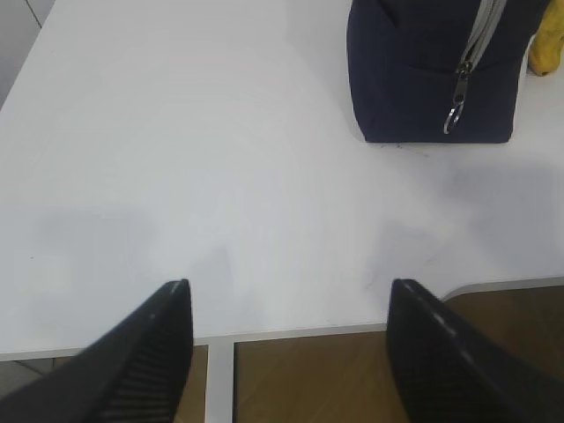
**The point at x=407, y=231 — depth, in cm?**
33.2 cm

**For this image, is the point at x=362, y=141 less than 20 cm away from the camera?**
nope

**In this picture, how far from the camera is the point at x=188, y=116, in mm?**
429 mm

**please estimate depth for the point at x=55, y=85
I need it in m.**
0.472 m

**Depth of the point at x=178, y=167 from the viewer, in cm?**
38.9 cm

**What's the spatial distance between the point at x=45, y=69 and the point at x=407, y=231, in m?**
0.429 m

